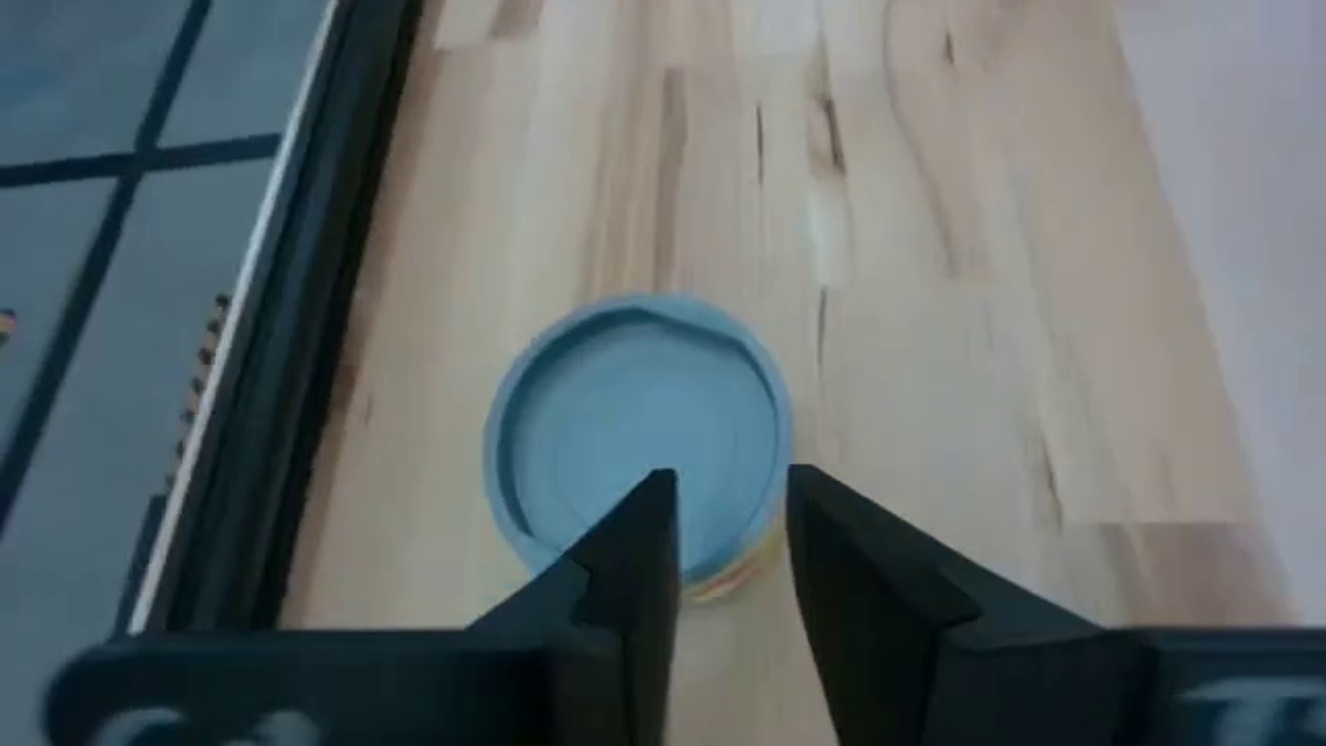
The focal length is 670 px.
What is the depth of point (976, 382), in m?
0.158
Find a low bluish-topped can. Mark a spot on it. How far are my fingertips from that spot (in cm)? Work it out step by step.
Where the fingertips would meet: pixel (731, 497), depth ≈ 11.0 cm
Low bluish-topped can: pixel (643, 390), depth ≈ 14.0 cm
Ahead = object depth - fingertip depth = 14.0 - 11.0 = 3.0 cm
Right of the fingertips ≈ -1.6 cm
Down from the fingertips ≈ -1.7 cm
Straight-line distance = √(ahead² + right² + down²) = √(3.0² + (-1.6)² + (-1.7)²) = 3.8 cm
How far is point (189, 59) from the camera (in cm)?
159.1
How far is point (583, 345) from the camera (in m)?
0.145
